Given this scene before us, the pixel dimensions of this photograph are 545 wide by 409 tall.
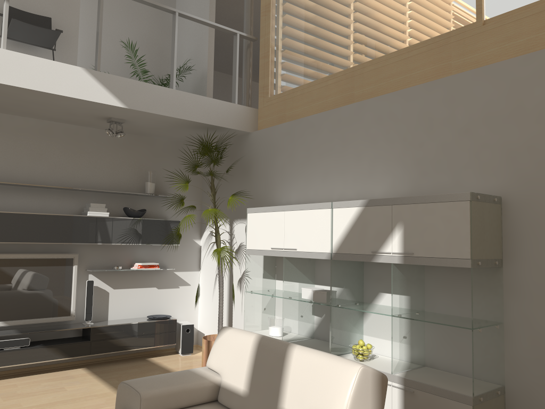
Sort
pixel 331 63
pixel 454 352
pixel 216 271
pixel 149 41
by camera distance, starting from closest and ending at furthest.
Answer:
pixel 454 352 < pixel 331 63 < pixel 216 271 < pixel 149 41

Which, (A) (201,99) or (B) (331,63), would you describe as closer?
(B) (331,63)

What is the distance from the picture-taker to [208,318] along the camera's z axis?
605 centimetres

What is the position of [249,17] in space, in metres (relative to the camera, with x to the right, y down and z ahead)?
(-0.28, -2.34, 5.90)

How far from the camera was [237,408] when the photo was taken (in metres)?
2.70

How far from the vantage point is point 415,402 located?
125 inches

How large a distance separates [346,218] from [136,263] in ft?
9.67

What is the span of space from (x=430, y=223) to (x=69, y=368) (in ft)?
13.6

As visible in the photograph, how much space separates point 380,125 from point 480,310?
1.78 m

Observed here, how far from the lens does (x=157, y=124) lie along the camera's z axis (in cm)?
530

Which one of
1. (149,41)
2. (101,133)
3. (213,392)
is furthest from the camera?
(149,41)

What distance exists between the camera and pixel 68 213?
5.31m

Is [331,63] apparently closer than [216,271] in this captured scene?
Yes

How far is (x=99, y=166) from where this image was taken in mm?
5549

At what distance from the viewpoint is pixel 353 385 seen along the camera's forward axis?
221cm

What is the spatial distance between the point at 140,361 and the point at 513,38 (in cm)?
490

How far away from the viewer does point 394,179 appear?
3.93m

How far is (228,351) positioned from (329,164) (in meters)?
2.19

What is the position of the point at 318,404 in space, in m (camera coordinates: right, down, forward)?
(0.22, 0.97, 2.28)

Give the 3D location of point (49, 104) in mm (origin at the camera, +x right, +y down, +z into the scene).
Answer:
(-2153, -970, 4562)

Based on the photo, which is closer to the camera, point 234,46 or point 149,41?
point 234,46

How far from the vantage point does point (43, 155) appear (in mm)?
5173

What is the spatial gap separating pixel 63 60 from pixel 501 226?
4813 mm
